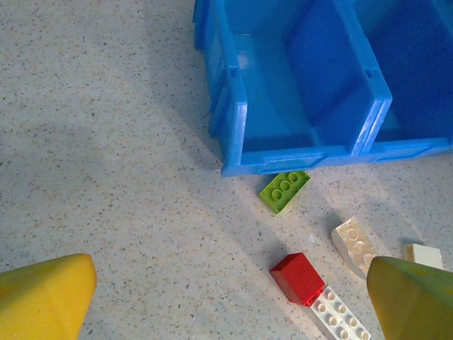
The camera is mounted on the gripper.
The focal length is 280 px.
In the image, the green brick at pixel x=284, y=190 is, relative to the white bricks at pixel x=355, y=244, on the left.
Toward the green brick at pixel x=284, y=190, the white bricks at pixel x=355, y=244 must move in the image in this vertical direction: up.
